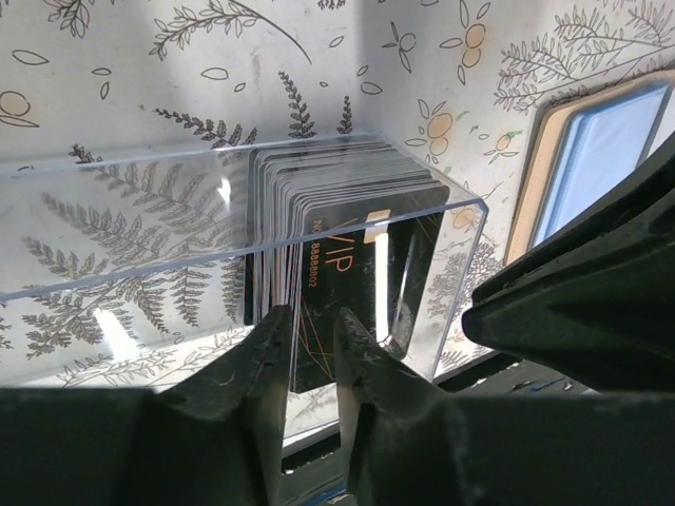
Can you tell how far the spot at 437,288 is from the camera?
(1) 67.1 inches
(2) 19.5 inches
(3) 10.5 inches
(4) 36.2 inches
(3)
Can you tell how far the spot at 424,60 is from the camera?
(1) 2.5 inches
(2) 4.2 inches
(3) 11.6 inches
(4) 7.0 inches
(4)
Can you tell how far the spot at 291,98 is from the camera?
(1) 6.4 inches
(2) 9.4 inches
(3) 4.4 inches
(1)
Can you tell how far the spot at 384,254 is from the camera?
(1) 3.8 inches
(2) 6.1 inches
(2)
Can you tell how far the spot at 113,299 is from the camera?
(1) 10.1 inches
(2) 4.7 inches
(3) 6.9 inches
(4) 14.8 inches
(3)
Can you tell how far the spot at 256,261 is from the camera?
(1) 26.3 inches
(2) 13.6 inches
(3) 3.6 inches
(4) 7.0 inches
(4)
